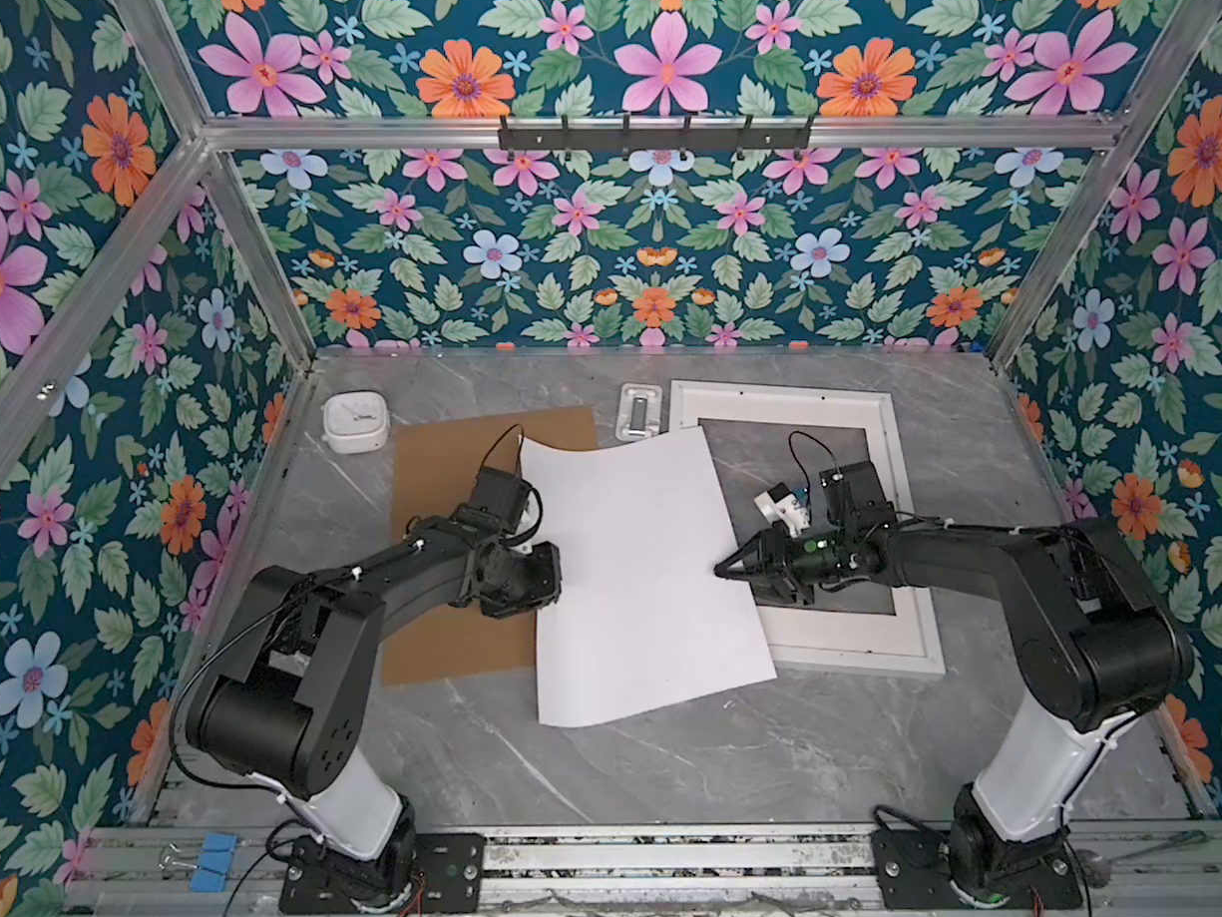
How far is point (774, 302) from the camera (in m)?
1.18
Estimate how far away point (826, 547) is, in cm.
83.4
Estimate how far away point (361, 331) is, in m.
1.24
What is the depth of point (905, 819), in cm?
78.0
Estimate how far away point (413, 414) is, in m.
1.14
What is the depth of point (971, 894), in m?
0.72
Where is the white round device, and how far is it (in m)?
(352, 421), 1.094 m
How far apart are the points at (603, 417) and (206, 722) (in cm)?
73.8
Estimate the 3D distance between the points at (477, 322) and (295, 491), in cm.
38.6
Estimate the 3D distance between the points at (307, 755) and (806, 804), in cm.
57.0
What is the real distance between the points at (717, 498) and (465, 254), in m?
0.53
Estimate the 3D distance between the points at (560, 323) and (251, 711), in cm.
83.7
